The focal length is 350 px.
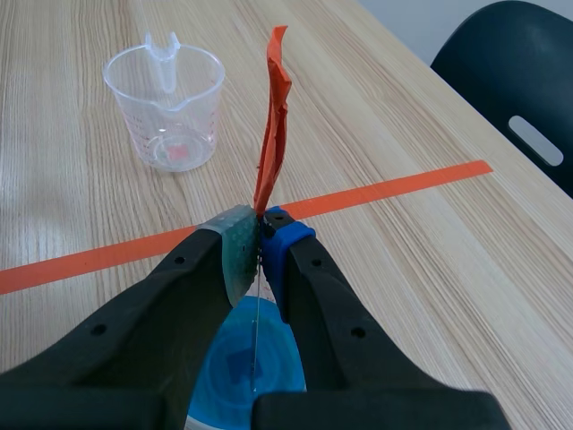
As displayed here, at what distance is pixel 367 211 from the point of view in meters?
0.34

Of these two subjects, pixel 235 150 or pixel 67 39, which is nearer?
pixel 235 150

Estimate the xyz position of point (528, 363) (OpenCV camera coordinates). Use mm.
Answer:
(181, 115, 264)

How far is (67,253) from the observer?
0.898ft

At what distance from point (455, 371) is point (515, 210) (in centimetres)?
19.8

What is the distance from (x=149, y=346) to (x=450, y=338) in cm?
26.0

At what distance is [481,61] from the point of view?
0.59m

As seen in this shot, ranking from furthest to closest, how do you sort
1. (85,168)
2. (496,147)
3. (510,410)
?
(496,147) → (85,168) → (510,410)

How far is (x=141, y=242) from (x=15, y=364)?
0.11 m

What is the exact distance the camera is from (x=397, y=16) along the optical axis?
2.506ft

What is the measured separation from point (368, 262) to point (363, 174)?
0.349 ft

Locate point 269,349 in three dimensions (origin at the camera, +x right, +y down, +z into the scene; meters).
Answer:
(-0.015, 0.091, 0.234)

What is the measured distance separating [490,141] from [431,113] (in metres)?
0.08

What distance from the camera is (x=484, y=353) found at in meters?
0.27

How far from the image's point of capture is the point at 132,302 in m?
0.07

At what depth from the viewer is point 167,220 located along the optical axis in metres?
0.30

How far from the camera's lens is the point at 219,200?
0.33 meters

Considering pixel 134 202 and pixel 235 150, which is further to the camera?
pixel 235 150

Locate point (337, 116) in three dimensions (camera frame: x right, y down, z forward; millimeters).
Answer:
(54, -117, 424)

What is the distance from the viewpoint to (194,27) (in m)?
0.52

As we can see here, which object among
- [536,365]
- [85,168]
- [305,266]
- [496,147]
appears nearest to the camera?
[305,266]

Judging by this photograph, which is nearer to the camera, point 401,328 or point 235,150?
point 401,328

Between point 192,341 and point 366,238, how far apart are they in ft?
0.81
